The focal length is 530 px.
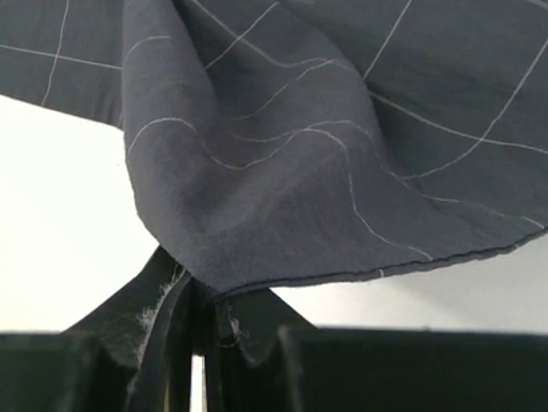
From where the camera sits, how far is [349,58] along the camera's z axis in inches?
14.55

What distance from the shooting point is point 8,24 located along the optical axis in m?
0.430

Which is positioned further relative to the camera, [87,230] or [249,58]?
[87,230]

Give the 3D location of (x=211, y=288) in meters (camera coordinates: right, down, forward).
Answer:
(-0.012, 0.015, 0.098)

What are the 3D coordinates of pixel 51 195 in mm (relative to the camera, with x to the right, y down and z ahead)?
(-188, -8, 425)

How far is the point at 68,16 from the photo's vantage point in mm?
420

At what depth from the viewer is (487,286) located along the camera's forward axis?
13.80 inches

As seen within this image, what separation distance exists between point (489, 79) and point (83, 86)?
0.304 m

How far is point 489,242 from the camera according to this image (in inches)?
12.49

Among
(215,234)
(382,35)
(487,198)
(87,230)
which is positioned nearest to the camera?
(215,234)

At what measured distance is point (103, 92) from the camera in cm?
41.3

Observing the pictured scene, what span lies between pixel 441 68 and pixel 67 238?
12.28 inches

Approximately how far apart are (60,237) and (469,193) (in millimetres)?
311

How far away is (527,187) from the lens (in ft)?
1.091

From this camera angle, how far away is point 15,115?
43.4 centimetres

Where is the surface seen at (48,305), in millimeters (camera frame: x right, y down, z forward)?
(-188, 84, 425)

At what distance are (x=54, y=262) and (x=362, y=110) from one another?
10.97 inches

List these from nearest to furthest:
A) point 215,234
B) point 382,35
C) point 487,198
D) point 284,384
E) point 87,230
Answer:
point 284,384 → point 215,234 → point 487,198 → point 382,35 → point 87,230

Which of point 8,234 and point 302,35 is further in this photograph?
point 8,234

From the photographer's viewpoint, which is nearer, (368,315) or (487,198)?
(487,198)

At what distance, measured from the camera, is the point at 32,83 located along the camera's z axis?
42.8 centimetres

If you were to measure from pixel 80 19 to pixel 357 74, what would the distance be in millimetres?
240

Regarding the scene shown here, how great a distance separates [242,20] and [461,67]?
0.504 ft
